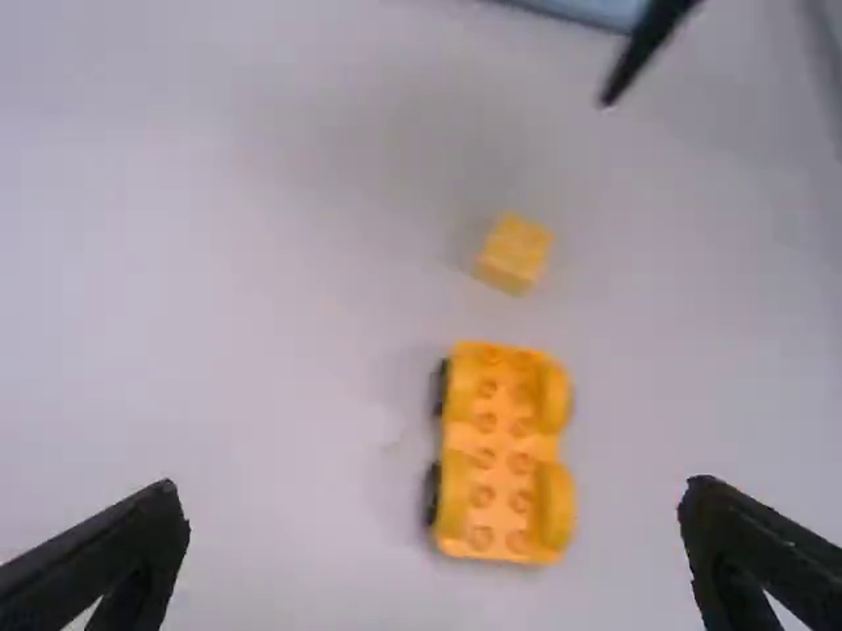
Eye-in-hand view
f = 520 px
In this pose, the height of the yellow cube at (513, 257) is 0.8 inches.
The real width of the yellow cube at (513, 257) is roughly 1.3 inches.
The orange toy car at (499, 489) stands 1.3 inches high.
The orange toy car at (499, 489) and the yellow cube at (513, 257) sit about 4.9 inches from each other.
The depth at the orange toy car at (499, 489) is 8.5 inches.
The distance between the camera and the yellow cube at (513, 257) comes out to 10.9 inches.
